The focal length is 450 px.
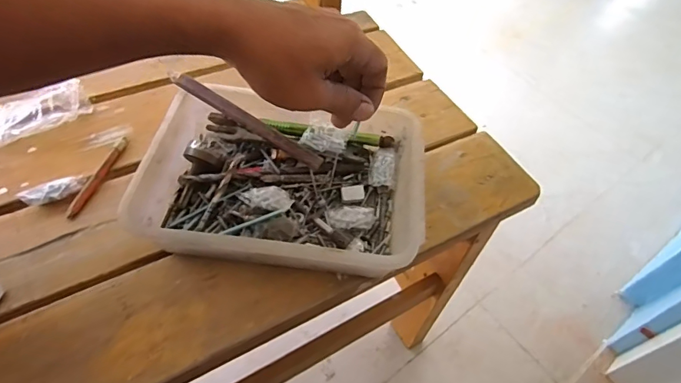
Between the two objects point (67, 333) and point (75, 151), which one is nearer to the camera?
point (67, 333)

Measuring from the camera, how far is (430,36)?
130.2 centimetres

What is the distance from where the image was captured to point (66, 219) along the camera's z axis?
39.3cm

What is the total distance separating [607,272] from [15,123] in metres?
0.962

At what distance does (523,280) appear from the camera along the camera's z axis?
2.806 feet

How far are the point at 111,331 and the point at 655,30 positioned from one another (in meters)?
1.697

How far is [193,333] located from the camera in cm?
33.9

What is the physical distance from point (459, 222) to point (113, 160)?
32.4 cm

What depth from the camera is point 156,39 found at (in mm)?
266

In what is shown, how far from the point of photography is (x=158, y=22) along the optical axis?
261 mm

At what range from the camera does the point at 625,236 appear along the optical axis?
0.932 meters

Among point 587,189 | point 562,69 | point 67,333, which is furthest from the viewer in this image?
point 562,69

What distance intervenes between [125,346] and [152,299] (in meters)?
0.038

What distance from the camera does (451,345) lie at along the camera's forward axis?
30.25 inches

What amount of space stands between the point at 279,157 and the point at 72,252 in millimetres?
183

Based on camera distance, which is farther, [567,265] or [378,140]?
[567,265]

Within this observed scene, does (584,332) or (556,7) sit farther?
(556,7)

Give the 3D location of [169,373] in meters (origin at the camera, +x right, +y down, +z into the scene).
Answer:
(-0.120, 0.128, 0.323)

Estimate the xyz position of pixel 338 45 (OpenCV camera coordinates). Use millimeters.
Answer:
(-1, -98, 308)

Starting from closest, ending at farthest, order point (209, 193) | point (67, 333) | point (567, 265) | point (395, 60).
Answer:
point (67, 333) < point (209, 193) < point (395, 60) < point (567, 265)

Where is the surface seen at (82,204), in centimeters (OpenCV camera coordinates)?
(-22.2, 1.1, 40.3)

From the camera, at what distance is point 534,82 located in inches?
48.88

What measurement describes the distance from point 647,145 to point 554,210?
34.0cm
